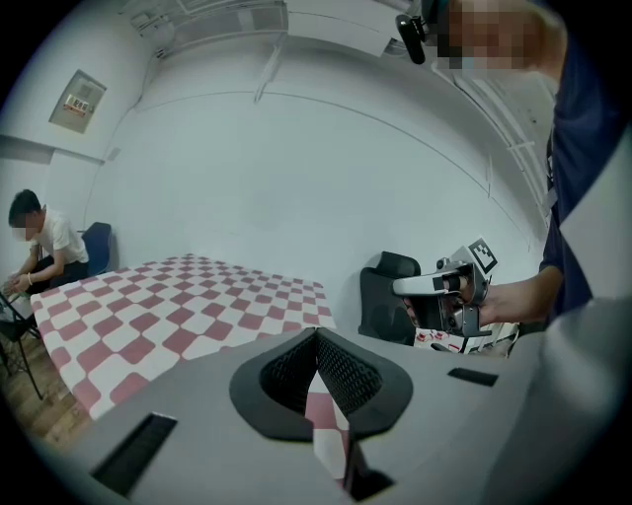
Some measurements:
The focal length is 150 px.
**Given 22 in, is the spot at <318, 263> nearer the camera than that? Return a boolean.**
false

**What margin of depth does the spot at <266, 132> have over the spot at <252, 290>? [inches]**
7.5 in

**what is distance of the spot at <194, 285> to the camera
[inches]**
21.3 in

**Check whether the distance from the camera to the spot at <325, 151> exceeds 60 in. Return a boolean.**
false

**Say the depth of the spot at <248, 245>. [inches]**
38.1 in

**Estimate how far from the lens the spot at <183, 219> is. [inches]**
35.1 in

